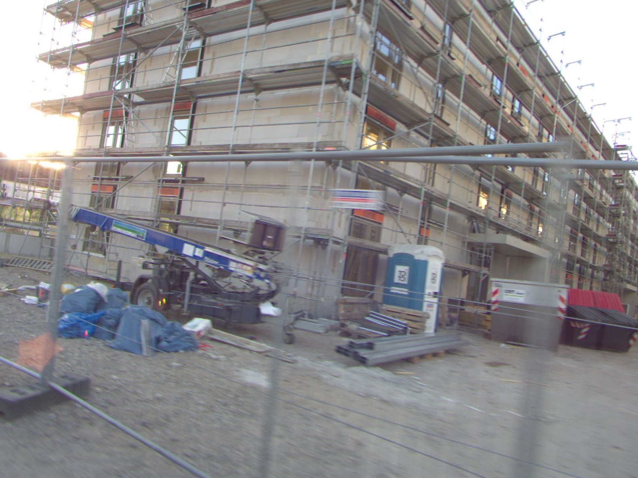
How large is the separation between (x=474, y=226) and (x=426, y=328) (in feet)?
28.7

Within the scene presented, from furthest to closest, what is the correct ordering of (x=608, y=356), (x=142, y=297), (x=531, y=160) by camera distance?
(x=608, y=356)
(x=142, y=297)
(x=531, y=160)

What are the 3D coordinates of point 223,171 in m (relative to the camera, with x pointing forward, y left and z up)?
(12.20, 2.98, 2.04)

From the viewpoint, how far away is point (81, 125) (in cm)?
1615

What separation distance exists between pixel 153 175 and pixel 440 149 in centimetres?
1379

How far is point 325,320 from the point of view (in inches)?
414

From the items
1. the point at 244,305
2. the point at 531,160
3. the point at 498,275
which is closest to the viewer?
the point at 531,160

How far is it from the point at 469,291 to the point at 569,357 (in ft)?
30.5

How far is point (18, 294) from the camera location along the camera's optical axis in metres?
7.20

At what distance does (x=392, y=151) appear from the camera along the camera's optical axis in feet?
5.21

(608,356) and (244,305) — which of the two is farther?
(608,356)

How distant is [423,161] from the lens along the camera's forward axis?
171 centimetres

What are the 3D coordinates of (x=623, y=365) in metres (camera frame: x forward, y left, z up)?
(10.88, -8.20, -3.29)

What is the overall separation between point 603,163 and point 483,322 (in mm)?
14394

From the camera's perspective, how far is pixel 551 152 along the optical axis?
136 centimetres

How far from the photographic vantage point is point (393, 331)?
8809mm

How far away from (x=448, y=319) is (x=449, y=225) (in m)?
3.50

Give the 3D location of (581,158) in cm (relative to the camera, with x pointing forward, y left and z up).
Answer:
(143, -92, 27)

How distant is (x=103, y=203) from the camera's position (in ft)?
48.9

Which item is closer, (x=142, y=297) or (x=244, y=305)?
(x=244, y=305)

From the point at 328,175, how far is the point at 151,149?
5.82 meters

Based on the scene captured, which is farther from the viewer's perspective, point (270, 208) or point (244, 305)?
point (270, 208)

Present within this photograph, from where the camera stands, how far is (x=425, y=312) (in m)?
9.94
